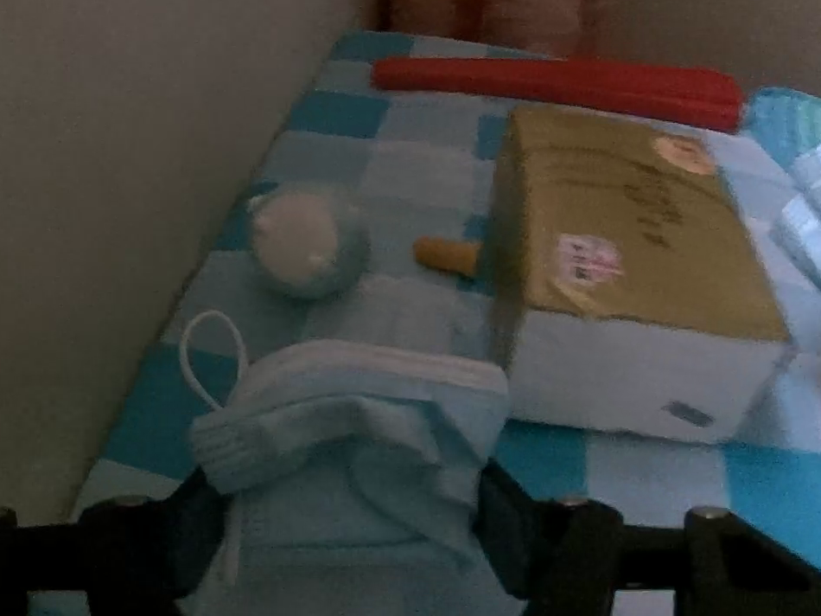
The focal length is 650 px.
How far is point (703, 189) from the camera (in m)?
0.222
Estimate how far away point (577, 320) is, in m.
0.178
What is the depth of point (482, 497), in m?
0.126
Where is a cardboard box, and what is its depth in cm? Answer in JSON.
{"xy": [636, 311], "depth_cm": 17.5}
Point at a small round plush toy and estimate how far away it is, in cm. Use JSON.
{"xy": [309, 238], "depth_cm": 22.8}
